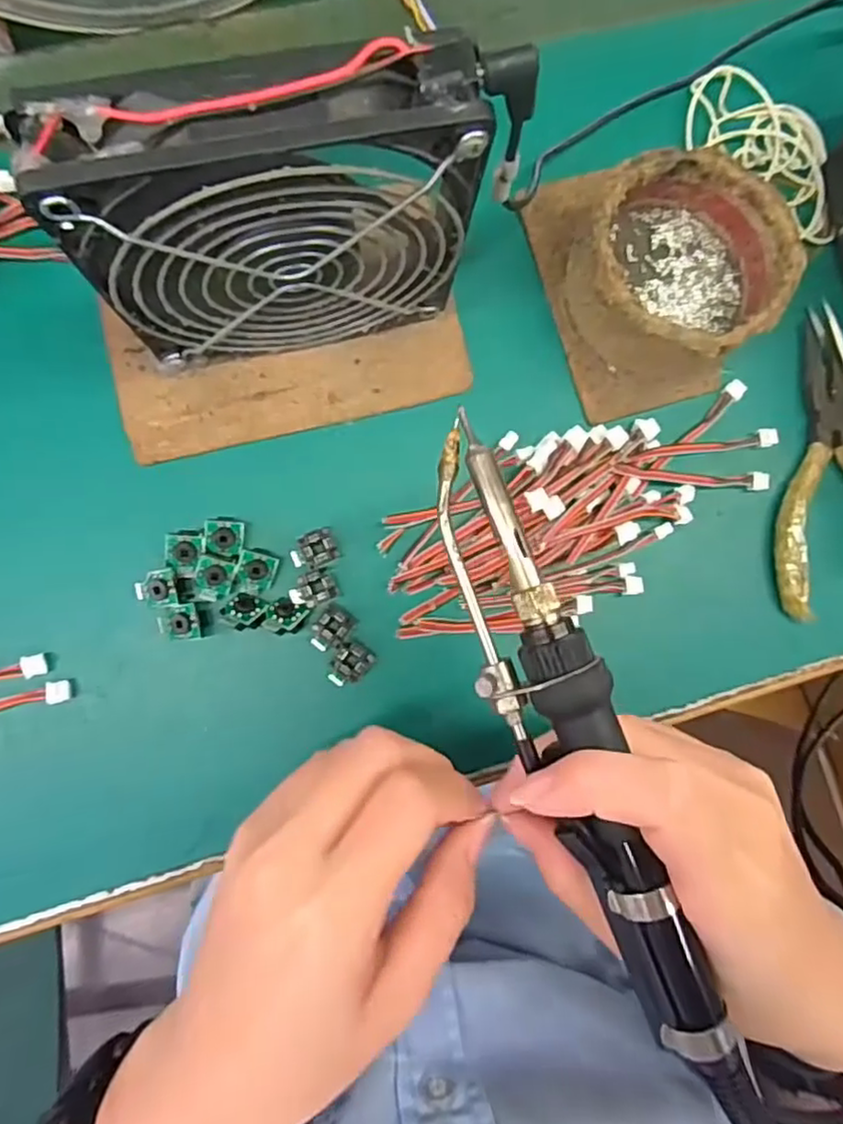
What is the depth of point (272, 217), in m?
0.206
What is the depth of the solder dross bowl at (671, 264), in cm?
27.5
